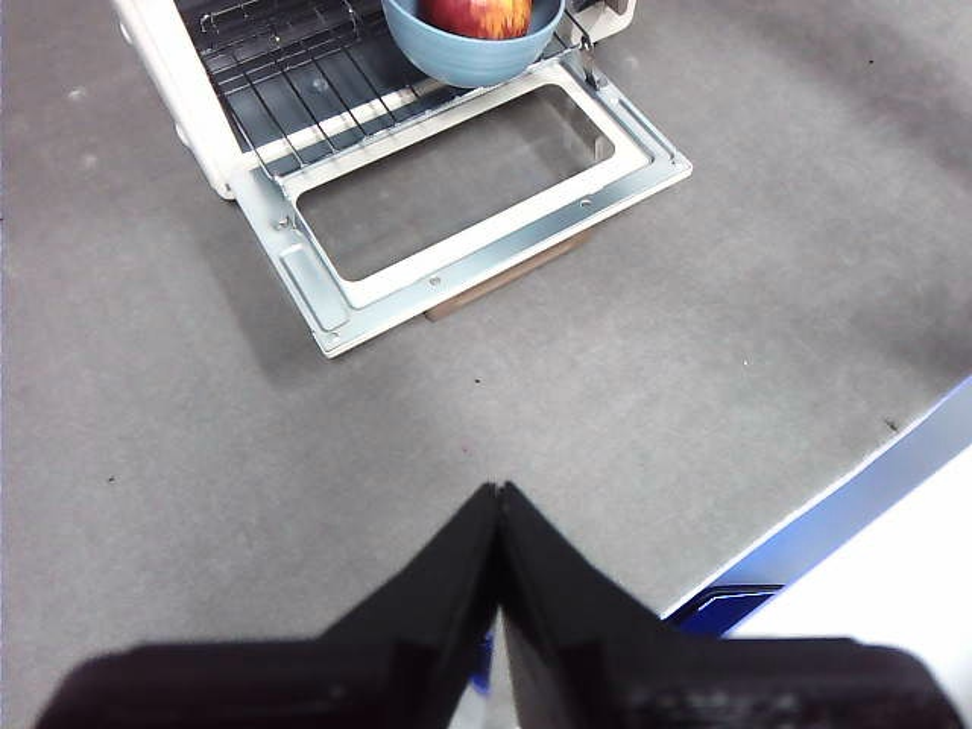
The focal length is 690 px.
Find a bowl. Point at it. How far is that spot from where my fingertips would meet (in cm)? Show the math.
Where the fingertips would meet: pixel (502, 531), depth ≈ 12.3 cm
Bowl: pixel (457, 58), depth ≈ 44.7 cm
Forward = object depth − fingertip depth = 44.7 − 12.3 = 32.4 cm
Right of the fingertips ≈ -2.7 cm
Down from the fingertips ≈ -22.8 cm
Distance = √(forward² + right² + down²) = √(32.4² + (-2.7)² + (-22.8)²) = 39.7 cm
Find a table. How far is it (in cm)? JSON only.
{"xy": [184, 441], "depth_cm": 44.8}
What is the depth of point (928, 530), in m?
0.427
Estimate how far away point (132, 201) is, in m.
0.530
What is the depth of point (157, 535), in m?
0.423
